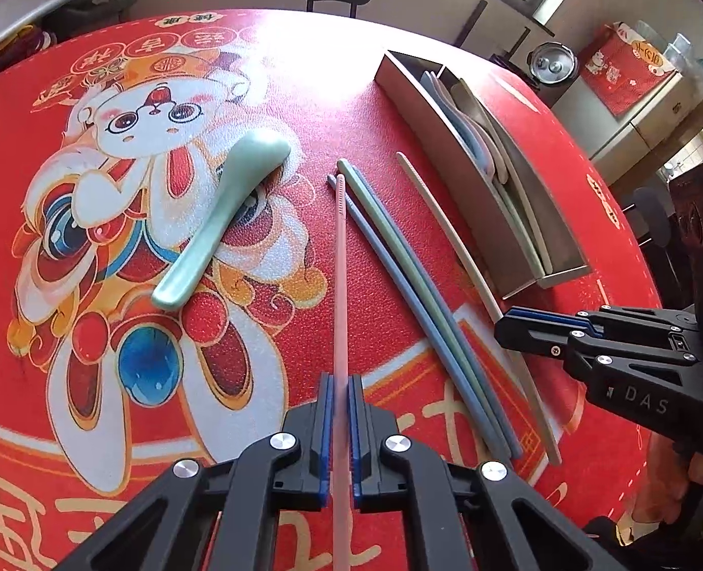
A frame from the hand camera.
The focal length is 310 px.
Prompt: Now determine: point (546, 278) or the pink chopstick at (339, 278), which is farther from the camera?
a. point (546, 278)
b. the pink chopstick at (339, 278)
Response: a. point (546, 278)

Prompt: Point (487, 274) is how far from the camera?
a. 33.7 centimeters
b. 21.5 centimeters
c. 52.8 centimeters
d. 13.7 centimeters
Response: b. 21.5 centimeters

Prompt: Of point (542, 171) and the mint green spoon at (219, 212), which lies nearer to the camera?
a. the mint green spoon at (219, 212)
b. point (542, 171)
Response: a. the mint green spoon at (219, 212)

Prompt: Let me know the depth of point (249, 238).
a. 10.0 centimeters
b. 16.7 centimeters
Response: b. 16.7 centimeters

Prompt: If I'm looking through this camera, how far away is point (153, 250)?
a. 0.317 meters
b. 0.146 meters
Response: b. 0.146 meters

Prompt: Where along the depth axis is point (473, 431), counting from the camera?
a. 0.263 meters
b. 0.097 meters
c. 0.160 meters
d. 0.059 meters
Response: c. 0.160 meters

